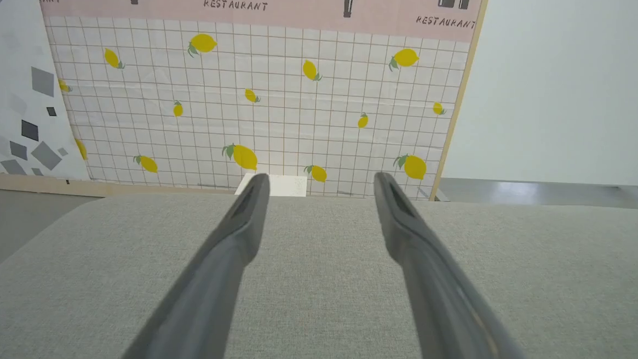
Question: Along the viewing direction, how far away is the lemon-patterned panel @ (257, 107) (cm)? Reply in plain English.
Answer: Seen from the camera, the lemon-patterned panel @ (257, 107) lies at a depth of 81.5 centimeters.

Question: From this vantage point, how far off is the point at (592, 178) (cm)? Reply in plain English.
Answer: Along the camera's viewing axis, the point at (592, 178) is 118.3 centimeters out.

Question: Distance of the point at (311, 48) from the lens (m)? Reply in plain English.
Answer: The range from the camera to the point at (311, 48) is 0.740 meters.

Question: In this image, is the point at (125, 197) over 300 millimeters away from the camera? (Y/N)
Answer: Y

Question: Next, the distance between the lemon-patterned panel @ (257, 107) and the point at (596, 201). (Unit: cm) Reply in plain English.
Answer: The straight-line distance between the lemon-patterned panel @ (257, 107) and the point at (596, 201) is 158.4 centimeters.

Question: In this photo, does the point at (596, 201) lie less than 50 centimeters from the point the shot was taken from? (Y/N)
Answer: N

